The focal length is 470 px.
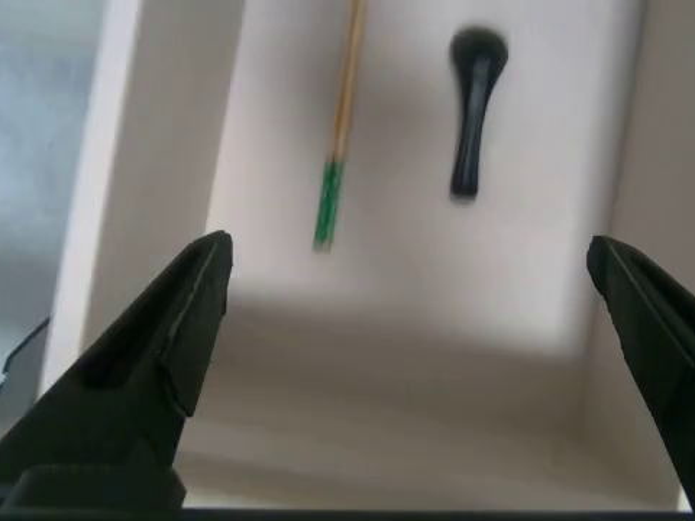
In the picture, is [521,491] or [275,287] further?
[275,287]

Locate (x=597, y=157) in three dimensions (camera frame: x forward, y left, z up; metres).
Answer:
(0.383, -0.209, 0.087)

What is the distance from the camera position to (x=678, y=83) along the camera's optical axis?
30.2 cm

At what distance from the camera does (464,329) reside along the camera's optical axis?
392 mm

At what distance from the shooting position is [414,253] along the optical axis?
0.394m

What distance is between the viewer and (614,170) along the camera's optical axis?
0.378 m

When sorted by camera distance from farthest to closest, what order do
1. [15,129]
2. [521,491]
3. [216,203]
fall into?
1. [15,129]
2. [216,203]
3. [521,491]

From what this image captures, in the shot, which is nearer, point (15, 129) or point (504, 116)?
point (504, 116)

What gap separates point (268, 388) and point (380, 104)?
251 millimetres

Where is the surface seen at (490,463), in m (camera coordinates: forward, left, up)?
(0.327, -0.100, -0.143)

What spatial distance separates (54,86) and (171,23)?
71.0cm

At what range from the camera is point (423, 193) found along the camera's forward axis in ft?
1.291

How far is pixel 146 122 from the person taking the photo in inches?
11.16

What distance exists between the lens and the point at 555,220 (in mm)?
388

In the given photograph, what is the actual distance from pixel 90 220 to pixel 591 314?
14.43 inches

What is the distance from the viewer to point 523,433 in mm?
385
